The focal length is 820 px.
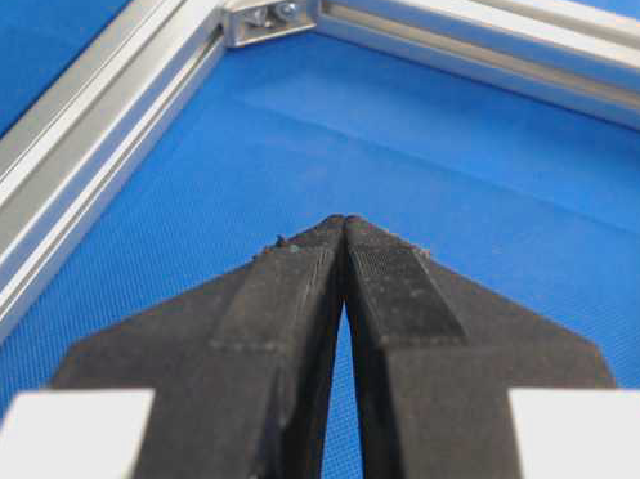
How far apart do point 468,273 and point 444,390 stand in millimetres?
202

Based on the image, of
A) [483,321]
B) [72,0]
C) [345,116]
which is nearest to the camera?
[483,321]

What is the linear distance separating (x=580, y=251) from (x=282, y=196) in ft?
0.34

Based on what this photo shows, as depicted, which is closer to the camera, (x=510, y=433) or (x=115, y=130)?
(x=510, y=433)

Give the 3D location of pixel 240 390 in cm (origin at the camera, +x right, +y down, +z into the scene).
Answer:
(-0.7, 1.3, 6.9)

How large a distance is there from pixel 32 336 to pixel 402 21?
0.18m

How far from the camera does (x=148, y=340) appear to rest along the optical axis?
78 mm

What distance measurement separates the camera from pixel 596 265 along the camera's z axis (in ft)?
0.89

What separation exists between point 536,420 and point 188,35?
263mm

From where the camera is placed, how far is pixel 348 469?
226 millimetres

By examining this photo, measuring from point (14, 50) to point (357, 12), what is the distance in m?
0.14

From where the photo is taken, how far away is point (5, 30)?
13.11 inches

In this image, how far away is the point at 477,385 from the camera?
69mm

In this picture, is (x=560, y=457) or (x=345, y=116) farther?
(x=345, y=116)

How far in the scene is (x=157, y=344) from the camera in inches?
3.00

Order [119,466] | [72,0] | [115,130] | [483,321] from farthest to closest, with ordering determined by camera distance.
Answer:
[72,0] → [115,130] → [483,321] → [119,466]

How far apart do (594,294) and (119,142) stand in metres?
0.17

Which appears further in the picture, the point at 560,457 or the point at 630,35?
the point at 630,35

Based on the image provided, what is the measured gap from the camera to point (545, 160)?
0.30m

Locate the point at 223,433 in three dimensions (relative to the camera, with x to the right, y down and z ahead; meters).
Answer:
(-0.007, 0.015, 0.064)

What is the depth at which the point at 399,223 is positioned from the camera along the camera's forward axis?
10.99 inches

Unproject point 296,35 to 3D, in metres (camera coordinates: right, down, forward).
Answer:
(-0.010, -0.085, 0.339)

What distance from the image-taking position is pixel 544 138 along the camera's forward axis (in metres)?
0.30
